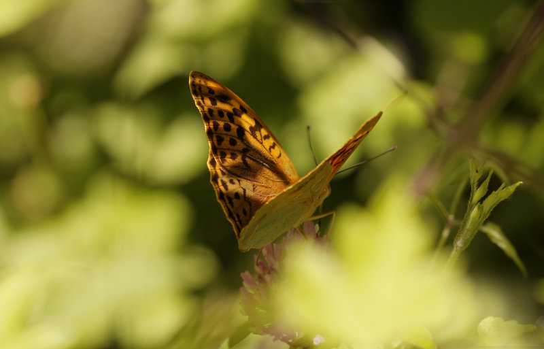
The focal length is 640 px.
Question: How far would I have to move to get from the serrated leaf near x=503, y=244 to the spot at x=240, y=137 in a straight line? Roughly is fine.
Answer: about 3 in

Question: Tell me the depth offset from the spot at x=361, y=292 to the spot at x=240, y=137. Roughly is fine.
Answer: about 3 in

Question: Looking at this photo, what's the depth of the serrated leaf near x=503, y=244? Roughly is fine.
Answer: about 6 in

Question: What depth does the camera see the spot at x=367, y=294 at? Roughly is fine.
Answer: about 4 in

